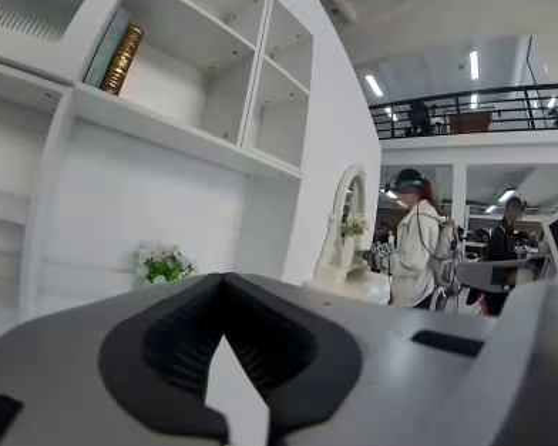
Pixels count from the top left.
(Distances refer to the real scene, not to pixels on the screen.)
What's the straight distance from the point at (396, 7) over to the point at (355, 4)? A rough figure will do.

approx 100 cm

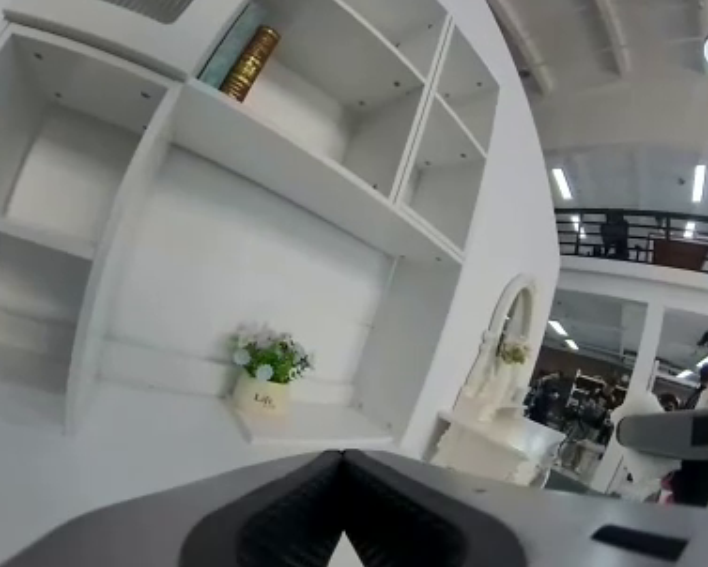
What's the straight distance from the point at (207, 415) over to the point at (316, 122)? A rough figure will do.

approx 73 cm

